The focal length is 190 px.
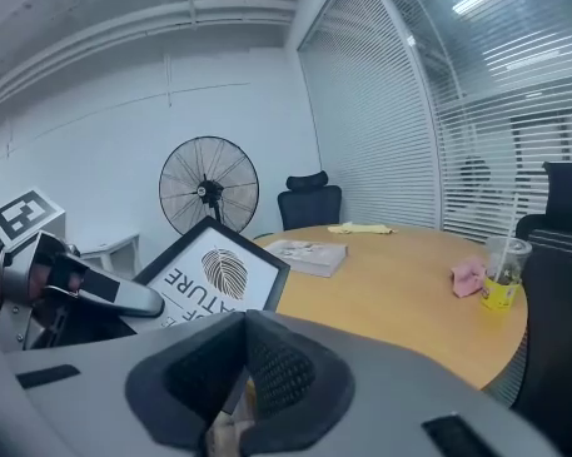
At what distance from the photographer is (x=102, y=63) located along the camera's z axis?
1043mm

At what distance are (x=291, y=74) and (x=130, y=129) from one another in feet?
5.936

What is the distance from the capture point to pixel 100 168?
4.277ft

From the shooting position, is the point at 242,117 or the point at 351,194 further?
the point at 242,117

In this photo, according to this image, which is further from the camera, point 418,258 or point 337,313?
point 418,258

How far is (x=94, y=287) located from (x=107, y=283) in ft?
0.038

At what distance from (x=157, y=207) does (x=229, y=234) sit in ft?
5.785

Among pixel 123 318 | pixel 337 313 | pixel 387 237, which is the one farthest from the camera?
pixel 387 237

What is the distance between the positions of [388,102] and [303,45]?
1.222m

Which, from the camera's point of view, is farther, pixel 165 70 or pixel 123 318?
pixel 165 70

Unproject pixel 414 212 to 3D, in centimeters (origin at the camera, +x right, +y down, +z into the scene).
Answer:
(68.2, -7.6, 93.3)

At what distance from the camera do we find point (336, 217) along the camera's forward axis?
57.07 inches

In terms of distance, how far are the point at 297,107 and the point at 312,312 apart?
1.986 m

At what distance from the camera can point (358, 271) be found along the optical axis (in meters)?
0.529

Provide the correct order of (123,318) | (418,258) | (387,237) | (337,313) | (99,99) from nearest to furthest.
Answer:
(123,318) < (337,313) < (418,258) < (387,237) < (99,99)

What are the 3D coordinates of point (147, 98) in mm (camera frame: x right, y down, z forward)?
(-1366, -1340, 1340)

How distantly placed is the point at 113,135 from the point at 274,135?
5.565 ft

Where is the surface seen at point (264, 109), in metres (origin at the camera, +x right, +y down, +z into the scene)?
(-0.180, -1.203, 1.703)

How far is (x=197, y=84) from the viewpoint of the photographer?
4.847 feet

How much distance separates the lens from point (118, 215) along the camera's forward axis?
1.447 m

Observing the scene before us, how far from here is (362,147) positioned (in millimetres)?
1187

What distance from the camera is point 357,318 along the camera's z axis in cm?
34.6

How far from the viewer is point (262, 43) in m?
1.596
